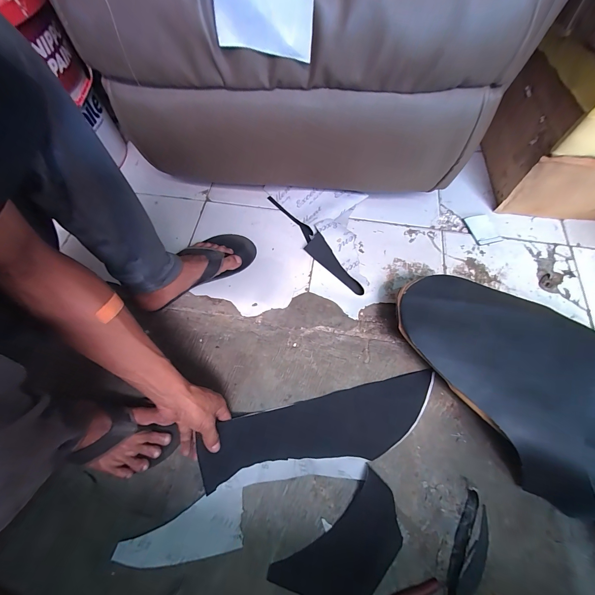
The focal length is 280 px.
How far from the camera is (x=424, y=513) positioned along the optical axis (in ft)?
1.510

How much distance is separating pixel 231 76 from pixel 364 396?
59.4 cm

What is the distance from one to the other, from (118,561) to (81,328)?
36.4 cm

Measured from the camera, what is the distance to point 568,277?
64.1cm

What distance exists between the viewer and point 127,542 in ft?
1.422

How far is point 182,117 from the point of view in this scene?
527 mm

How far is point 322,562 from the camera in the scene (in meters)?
0.426

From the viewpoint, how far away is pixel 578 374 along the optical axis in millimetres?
439

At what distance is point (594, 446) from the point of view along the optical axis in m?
0.399

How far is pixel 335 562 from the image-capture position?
16.68 inches

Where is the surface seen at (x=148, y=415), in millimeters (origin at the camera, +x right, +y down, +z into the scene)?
(-257, 204, 488)

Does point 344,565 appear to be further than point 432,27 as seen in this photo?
No

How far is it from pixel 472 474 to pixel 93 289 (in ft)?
2.128

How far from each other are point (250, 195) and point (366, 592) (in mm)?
795

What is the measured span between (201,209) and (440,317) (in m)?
0.608

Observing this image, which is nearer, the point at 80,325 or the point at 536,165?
the point at 80,325

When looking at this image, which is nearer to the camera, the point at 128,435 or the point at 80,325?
the point at 80,325

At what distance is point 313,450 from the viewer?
1.620 ft

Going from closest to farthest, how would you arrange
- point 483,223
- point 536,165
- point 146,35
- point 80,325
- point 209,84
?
1. point 80,325
2. point 146,35
3. point 209,84
4. point 536,165
5. point 483,223

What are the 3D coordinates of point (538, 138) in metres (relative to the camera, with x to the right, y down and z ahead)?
(0.536, -0.355, 0.628)

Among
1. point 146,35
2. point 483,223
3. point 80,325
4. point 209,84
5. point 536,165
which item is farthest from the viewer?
point 483,223

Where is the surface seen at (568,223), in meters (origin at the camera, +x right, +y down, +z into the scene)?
(0.680, -0.185, 0.707)

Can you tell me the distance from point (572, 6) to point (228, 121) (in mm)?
700
